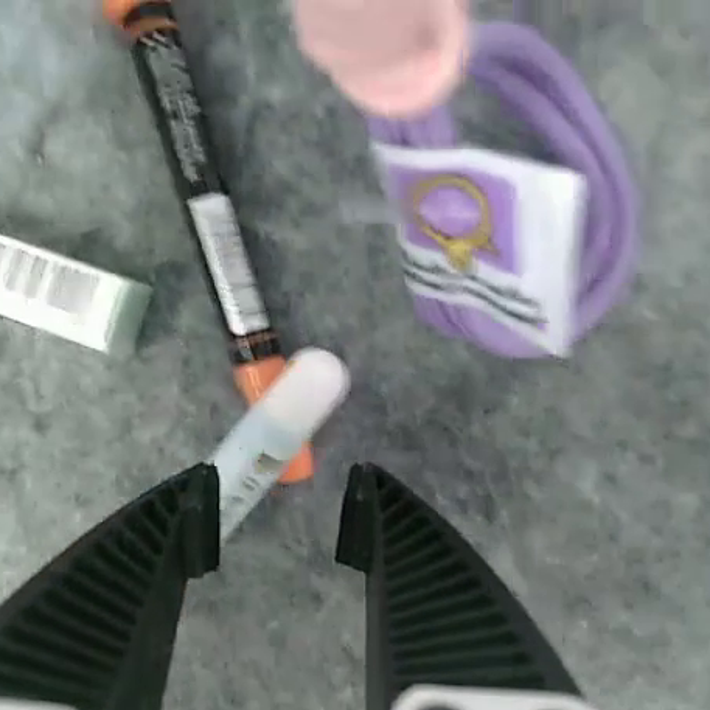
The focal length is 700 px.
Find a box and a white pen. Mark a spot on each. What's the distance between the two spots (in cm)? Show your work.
Box: pixel (0, 280), depth ≈ 14.3 cm
White pen: pixel (272, 423), depth ≈ 13.3 cm
Gap across the image ≈ 6.2 cm
Depth gap = 14.3 - 13.3 = 1.0 cm
Distance = √(gap across the image² + depth gap²) = √(6.2² + 1.0²) = 6.3 cm
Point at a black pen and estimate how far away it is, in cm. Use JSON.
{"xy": [202, 233], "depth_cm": 14.3}
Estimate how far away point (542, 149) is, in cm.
14.2
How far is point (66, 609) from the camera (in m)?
0.092
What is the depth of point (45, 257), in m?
0.142
